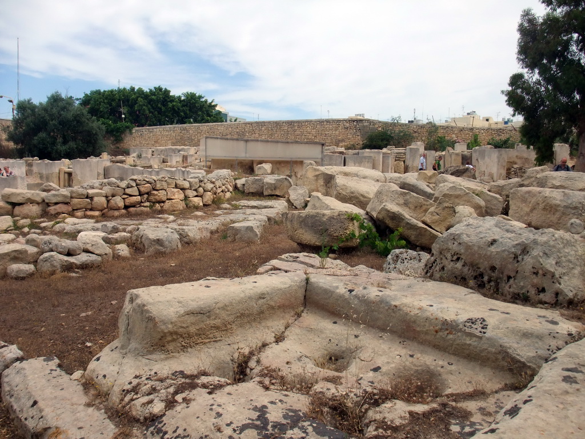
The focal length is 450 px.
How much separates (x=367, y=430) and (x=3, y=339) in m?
3.08

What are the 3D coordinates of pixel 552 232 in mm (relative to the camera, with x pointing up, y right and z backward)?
(-99, 1990, -3416)

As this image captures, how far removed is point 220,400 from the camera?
219 cm

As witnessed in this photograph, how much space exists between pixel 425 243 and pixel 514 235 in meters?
2.64

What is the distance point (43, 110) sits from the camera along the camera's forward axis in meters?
27.9

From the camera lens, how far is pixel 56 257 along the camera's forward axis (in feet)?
18.0

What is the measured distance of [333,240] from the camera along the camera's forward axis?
5922 millimetres

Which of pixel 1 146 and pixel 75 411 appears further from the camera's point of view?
pixel 1 146

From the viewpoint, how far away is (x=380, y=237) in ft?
21.6

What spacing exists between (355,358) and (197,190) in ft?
30.1

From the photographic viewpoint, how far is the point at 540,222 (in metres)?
5.74

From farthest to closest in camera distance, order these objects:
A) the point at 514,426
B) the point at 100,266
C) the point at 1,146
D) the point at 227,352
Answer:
the point at 1,146, the point at 100,266, the point at 227,352, the point at 514,426

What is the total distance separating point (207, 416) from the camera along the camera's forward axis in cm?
205

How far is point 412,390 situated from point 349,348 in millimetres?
606

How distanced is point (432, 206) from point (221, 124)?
2849 cm

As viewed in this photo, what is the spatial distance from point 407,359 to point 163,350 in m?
1.47

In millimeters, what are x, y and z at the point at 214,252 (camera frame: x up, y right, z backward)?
(-483, -1127, -6441)

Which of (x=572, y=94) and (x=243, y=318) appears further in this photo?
(x=572, y=94)

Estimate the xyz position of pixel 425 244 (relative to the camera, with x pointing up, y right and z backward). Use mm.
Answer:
(-351, 1842, -6156)

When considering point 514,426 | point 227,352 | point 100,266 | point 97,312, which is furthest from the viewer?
point 100,266

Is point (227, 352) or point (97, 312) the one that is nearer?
point (227, 352)

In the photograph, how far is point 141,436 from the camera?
2.08 meters

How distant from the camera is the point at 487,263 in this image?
11.6 feet
